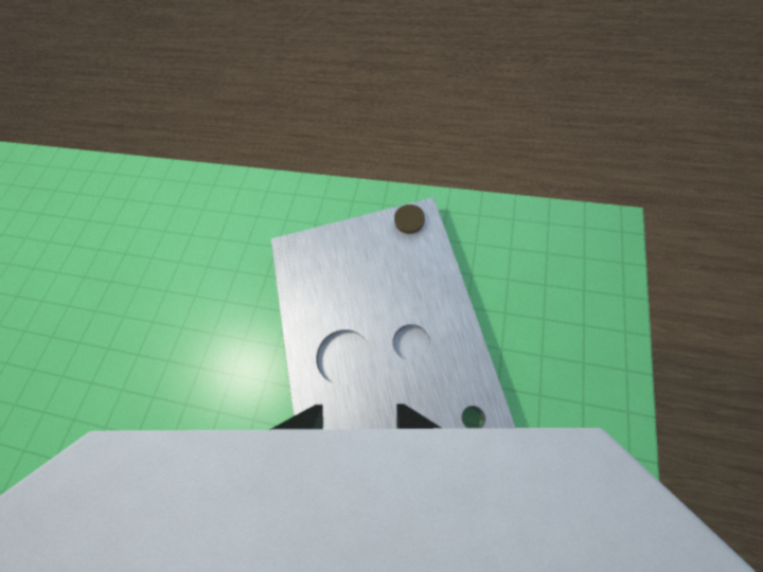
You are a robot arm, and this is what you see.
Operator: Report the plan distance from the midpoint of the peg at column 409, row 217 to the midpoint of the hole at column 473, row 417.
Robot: Roughly 17.6 cm.
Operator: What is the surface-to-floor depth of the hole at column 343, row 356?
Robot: Roughly 0.8 cm.
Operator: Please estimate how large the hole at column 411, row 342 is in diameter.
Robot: Roughly 3.0 cm.
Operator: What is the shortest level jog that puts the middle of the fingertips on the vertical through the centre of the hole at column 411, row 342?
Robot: Roughly 6.7 cm.
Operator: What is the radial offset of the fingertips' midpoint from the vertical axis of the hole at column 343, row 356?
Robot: Roughly 6.4 cm.
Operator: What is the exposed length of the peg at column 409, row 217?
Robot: Roughly 0.6 cm.
